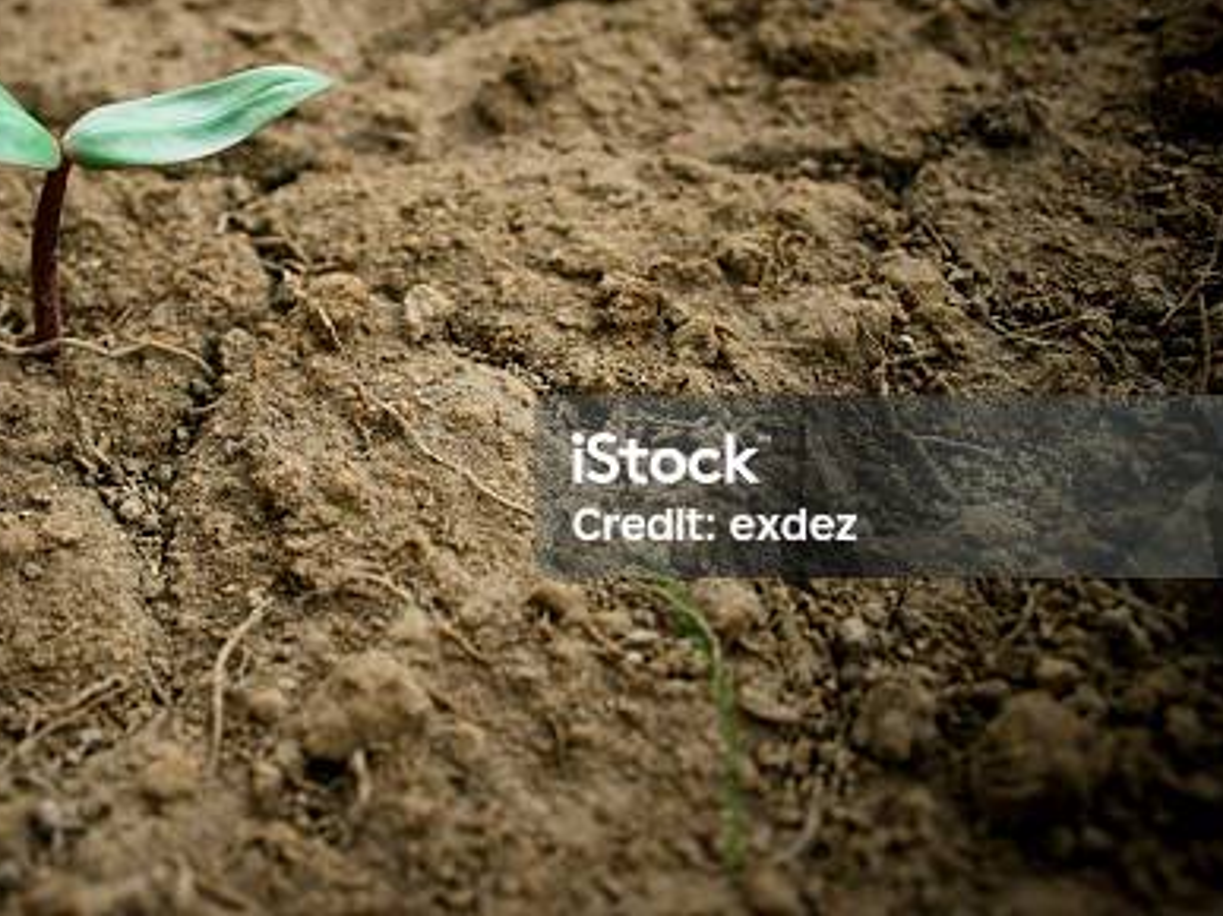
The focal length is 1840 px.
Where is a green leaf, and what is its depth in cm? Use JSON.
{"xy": [191, 118], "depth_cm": 19.9}
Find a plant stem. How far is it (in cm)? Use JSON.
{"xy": [48, 257], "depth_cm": 20.9}
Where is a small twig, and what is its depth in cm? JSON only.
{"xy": [222, 680], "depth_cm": 19.0}
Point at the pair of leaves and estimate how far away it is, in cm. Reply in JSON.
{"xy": [96, 137], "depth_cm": 19.3}
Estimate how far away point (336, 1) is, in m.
0.26
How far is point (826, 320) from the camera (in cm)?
21.3
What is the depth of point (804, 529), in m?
0.20
